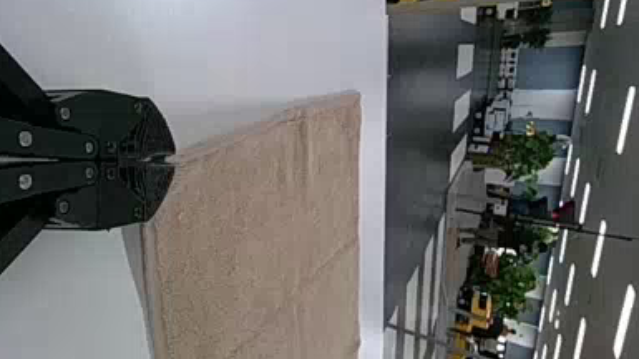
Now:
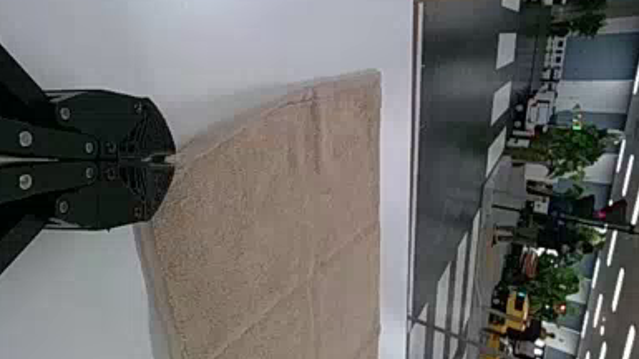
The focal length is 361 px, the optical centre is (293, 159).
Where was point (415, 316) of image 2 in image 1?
[386, 320]
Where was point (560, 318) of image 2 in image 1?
[519, 314]
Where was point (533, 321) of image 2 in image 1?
[496, 319]
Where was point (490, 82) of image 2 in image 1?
[451, 91]
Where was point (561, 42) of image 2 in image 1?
[514, 53]
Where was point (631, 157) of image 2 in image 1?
[577, 160]
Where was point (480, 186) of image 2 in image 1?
[444, 191]
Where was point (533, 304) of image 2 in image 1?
[495, 303]
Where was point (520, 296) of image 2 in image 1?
[483, 295]
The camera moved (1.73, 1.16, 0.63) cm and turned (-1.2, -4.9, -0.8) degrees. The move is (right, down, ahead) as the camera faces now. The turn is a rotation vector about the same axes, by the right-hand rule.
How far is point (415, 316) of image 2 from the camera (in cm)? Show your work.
Same point in image 1: (386, 320)
Lens distortion: small
Without the rotation = (386, 320) rotated by (1.2, 4.9, 0.8) degrees = (416, 317)
Shift in x = 416 − 415 = 1 px, too small to triangulate
Estimated depth ≈ 380.3 cm
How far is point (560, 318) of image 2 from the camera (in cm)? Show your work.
Same point in image 1: (519, 314)
Lens distortion: small
Without the rotation = (519, 314) rotated by (1.2, 4.9, 0.8) degrees = (560, 318)
Shift in x = 560 − 560 = 0 px, too small to triangulate
Estimated depth ≈ 829.6 cm
